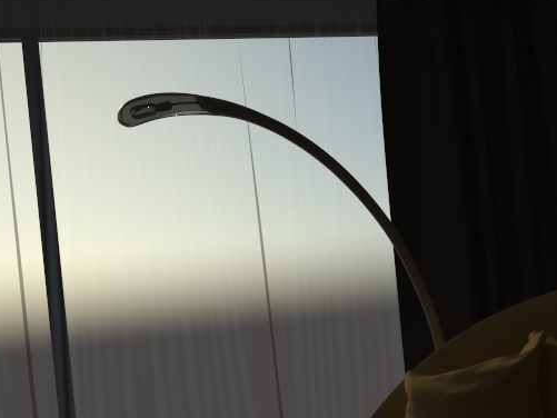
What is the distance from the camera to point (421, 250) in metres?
4.73

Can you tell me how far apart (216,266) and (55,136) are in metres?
0.94

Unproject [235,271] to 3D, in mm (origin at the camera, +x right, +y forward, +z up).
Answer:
(-206, 4963, -312)

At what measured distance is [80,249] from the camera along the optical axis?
4862 millimetres

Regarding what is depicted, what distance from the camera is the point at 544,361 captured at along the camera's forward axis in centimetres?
317

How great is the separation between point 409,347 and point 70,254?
5.39ft

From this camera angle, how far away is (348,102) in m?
5.12

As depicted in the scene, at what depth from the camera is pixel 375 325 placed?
4973mm

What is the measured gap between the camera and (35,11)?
4996mm

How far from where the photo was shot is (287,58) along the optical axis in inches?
200

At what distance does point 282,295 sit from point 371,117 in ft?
3.36

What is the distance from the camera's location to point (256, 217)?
4.98 metres

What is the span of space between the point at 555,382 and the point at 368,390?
1.97 m

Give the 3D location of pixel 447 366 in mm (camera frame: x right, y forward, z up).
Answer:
(619, 3584, -585)

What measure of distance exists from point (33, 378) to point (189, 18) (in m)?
1.86

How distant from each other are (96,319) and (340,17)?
1939 mm

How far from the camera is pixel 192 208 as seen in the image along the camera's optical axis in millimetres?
4937

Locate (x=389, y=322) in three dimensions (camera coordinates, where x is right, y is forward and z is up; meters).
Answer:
(0.56, 5.02, -0.59)
